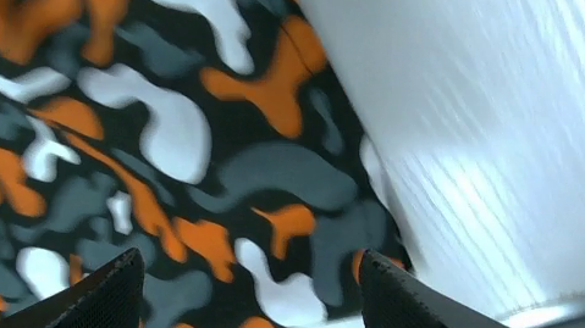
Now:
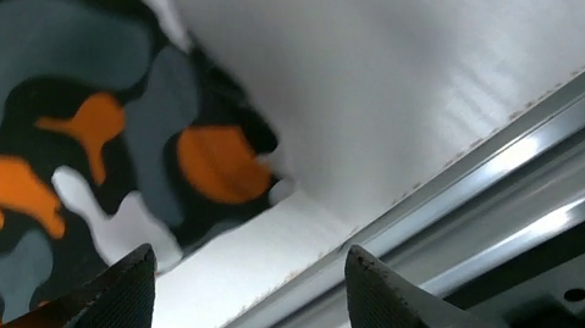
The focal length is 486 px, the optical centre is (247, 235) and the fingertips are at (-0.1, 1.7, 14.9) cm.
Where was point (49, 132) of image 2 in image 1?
[258, 217]
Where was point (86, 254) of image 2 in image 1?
[245, 300]
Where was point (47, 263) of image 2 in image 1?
[202, 296]
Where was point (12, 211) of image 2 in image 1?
[194, 253]
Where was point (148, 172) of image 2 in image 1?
[323, 265]
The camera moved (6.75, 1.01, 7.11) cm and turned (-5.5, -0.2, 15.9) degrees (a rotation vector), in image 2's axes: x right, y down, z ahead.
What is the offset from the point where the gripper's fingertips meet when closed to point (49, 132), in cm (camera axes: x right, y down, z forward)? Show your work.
Same point in image 1: (258, 217)
Lens distortion: small
With the camera's turn undone = (258, 217) rotated by (5.5, 0.2, -15.9) degrees = (248, 168)
Disparity in x = 248 - 49 = 199 px
Pixels from centre = 248 - 247 = 1 px
Depth = (focal length · move right - pixels from centre · move ahead) / disparity = (486 · 6.75 - 1 · 7.11) / 199 = (3280.5 - 7.11) / 199 = 3273.39 / 199 = 16.4 cm
Right of the camera = (x - centre x) · depth / focal length = (49 - 247) · 16.4 / 486 = -6.7 cm
Down from the camera = (y - centre y) · depth / focal length = (132 - 235) · 16.4 / 486 = -3.5 cm
Offset = (right, down, depth) - fingertips = (-6.7, -3.5, 16.4) - (-0.1, 1.7, 14.9) = (-6.6, -5.2, 1.5) cm
If I closed now, would that point be between the fingertips? no
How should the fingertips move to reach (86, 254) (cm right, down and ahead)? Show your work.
Same point in image 1: (245, 300)
Lens distortion: small
With the camera's turn undone = (245, 300) rotated by (5.5, 0.2, -15.9) degrees = (258, 251)
Disparity in x = 258 - 86 = 172 px
Pixels from centre = 258 - 247 = 11 px
Depth = (focal length · move right - pixels from centre · move ahead) / disparity = (486 · 6.75 - 11 · 7.11) / 172 = (3280.5 - 78.21) / 172 = 3202.29 / 172 = 18.6 cm
Right of the camera = (x - centre x) · depth / focal length = (86 - 247) · 18.6 / 486 = -6.2 cm
Down from the camera = (y - centre y) · depth / focal length = (254 - 235) · 18.6 / 486 = 0.7 cm
Offset = (right, down, depth) - fingertips = (-6.2, 0.7, 18.6) - (-0.1, 1.7, 14.9) = (-6.1, -1.0, 3.7) cm
If I closed now, would that point be between the fingertips? no
